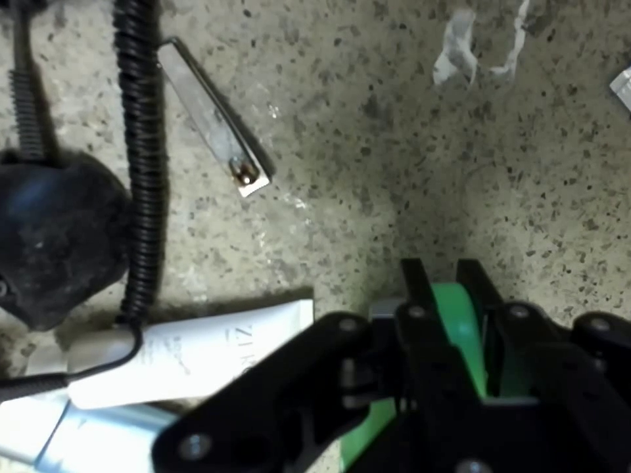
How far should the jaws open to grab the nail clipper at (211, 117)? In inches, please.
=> 0.5
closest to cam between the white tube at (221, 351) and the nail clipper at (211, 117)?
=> nail clipper
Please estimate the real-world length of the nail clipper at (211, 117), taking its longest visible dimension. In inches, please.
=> 2.3
